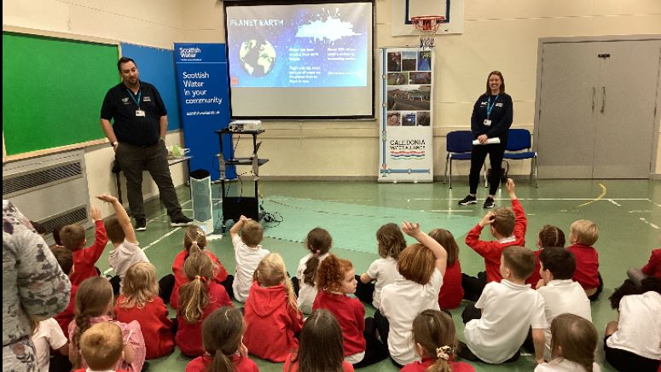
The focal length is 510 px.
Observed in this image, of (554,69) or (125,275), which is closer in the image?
(125,275)

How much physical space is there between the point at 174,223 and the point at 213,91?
2791mm

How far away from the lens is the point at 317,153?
26.4ft

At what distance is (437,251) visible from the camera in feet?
9.21

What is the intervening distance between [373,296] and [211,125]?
507cm

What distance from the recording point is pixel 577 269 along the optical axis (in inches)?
128

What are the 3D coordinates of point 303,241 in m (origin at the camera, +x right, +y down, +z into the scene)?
(-0.26, 0.54, 4.87)

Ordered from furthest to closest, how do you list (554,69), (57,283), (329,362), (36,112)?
(554,69) → (36,112) → (329,362) → (57,283)

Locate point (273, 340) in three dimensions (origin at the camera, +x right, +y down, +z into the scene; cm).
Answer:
(-30, 82, 269)

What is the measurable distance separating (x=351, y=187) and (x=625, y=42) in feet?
14.6

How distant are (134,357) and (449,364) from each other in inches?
58.9

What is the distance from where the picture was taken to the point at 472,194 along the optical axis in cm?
623

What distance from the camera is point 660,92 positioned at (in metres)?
7.35

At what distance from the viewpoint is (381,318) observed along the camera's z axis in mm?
2895

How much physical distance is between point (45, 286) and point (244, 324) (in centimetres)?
87

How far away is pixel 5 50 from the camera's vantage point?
14.0 feet

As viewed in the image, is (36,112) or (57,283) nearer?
(57,283)

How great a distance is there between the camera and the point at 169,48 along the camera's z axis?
746 centimetres

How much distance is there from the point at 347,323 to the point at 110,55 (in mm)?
4730

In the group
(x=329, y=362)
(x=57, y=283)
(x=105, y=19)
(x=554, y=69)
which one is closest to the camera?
(x=57, y=283)

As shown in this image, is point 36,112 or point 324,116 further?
point 324,116

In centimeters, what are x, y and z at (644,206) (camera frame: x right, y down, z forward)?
(371, 25, 597)

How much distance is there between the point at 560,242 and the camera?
3236 millimetres
